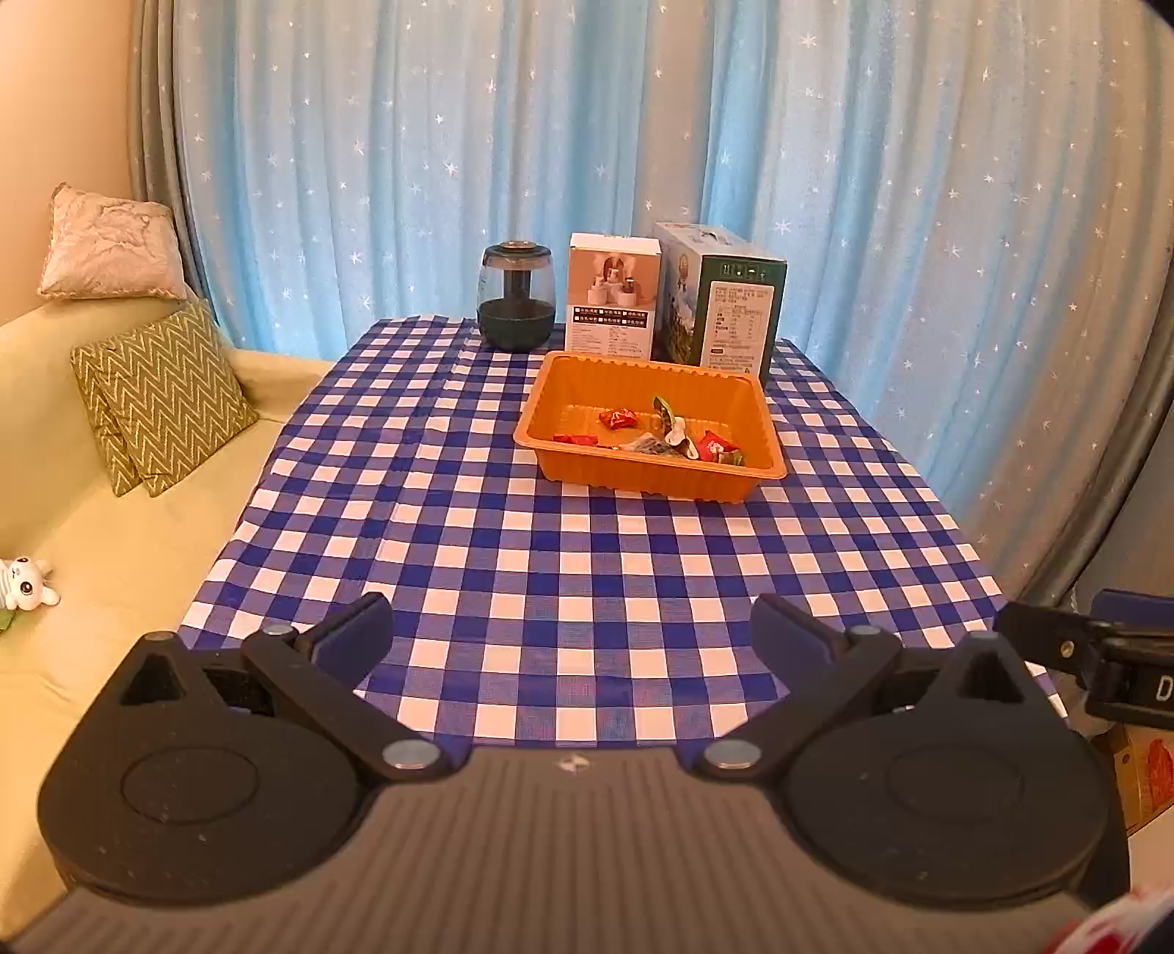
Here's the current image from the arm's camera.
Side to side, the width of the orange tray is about 27 centimeters.
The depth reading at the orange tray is 70 centimeters.
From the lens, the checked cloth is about 44 centimeters away.
